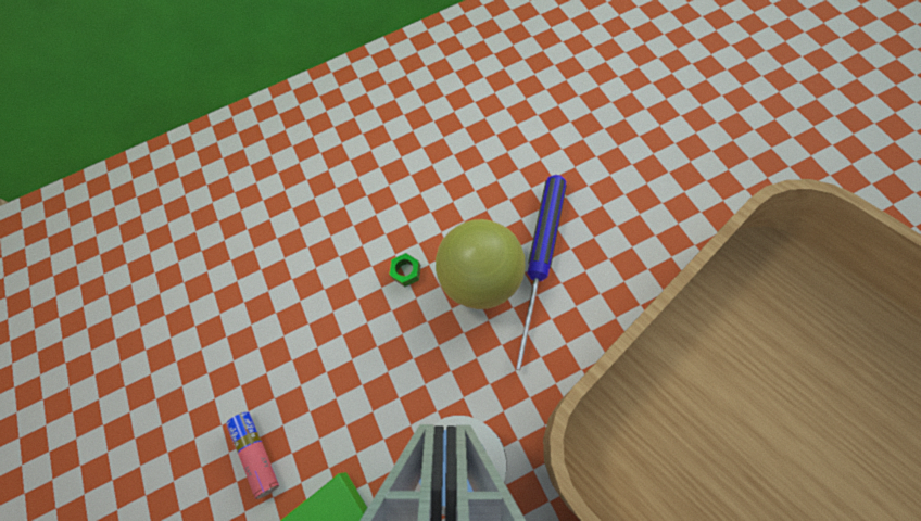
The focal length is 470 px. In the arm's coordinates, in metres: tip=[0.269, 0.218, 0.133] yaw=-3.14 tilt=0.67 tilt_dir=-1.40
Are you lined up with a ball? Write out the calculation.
Ball: pixel (480, 264)
Spot straight below the gripper: (470, 447)
Gap right in the picture ≈ 0.002 m
Gap up in the picture ≈ 0.098 m
Picture right, in the arm's axes = (cos(yaw), sin(yaw)) = (cos(-3.14), sin(-3.14)) = (-1.000, -0.002)
Picture up, in the arm's axes = (-sin(yaw), cos(yaw)) = (0.002, -1.000)
Move = gap right × picture right + gap up × picture up = 0.002 × (-1.000, -0.002) + 0.098 × (0.002, -1.000) = (-0.002, -0.098) m
Target = tip + move = (0.269, 0.218) + (-0.002, -0.098) = (0.267, 0.120) m
Length of the move = √((-0.002)² + (-0.098)²) = 0.098 m
Lined up (within 0.02 m)? 0.098 ≥ 0.02, so no
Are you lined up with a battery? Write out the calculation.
Battery: pixel (252, 455)
Spot straight below the gripper: (470, 447)
Gap right in the picture ≈ -0.137 m
Gap up in the picture ≈ -0.005 m
Picture right, in the arm's axes = (cos(yaw), sin(yaw)) = (cos(-3.14), sin(-3.14)) = (-1.000, -0.002)
Picture up, in the arm's axes = (-sin(yaw), cos(yaw)) = (0.002, -1.000)
Move = gap right × picture right + gap up × picture up = -0.137 × (-1.000, -0.002) + (-0.005) × (0.002, -1.000) = (0.137, 0.005) m
Target = tip + move = (0.269, 0.218) + (0.137, 0.005) = (0.406, 0.223) m
Length of the move = √(0.137² + 0.005²) = 0.137 m
Lined up (within 0.02 m)? 0.137 ≥ 0.02, so no
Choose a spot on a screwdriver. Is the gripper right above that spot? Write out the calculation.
Screwdriver: pixel (543, 243)
Spot straight below the gripper: (470, 447)
Gap right in the picture ≈ 0.042 m
Gap up in the picture ≈ 0.128 m
Picture right, in the arm's axes = (cos(yaw), sin(yaw)) = (cos(-3.14), sin(-3.14)) = (-1.000, -0.002)
Picture up, in the arm's axes = (-sin(yaw), cos(yaw)) = (0.002, -1.000)
Move = gap right × picture right + gap up × picture up = 0.042 × (-1.000, -0.002) + 0.128 × (0.002, -1.000) = (-0.042, -0.128) m
Target = tip + move = (0.269, 0.218) + (-0.042, -0.128) = (0.227, 0.090) m
Length of the move = √((-0.042)² + (-0.128)²) = 0.135 m
Lined up (within 0.02 m)? 0.135 ≥ 0.02, so no
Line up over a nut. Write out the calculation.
Nut: pixel (399, 264)
Spot straight below the gripper: (470, 447)
Gap right in the picture ≈ -0.057 m
Gap up in the picture ≈ 0.119 m
Picture right, in the arm's axes = (cos(yaw), sin(yaw)) = (cos(-3.14), sin(-3.14)) = (-1.000, -0.002)
Picture up, in the arm's axes = (-sin(yaw), cos(yaw)) = (0.002, -1.000)
Move = gap right × picture right + gap up × picture up = -0.057 × (-1.000, -0.002) + 0.119 × (0.002, -1.000) = (0.057, -0.119) m
Target = tip + move = (0.269, 0.218) + (0.057, -0.119) = (0.326, 0.099) m
Length of the move = √(0.057² + (-0.119)²) = 0.132 m
Lined up already (within 0.02 m)? 0.132 ≥ 0.02, so no
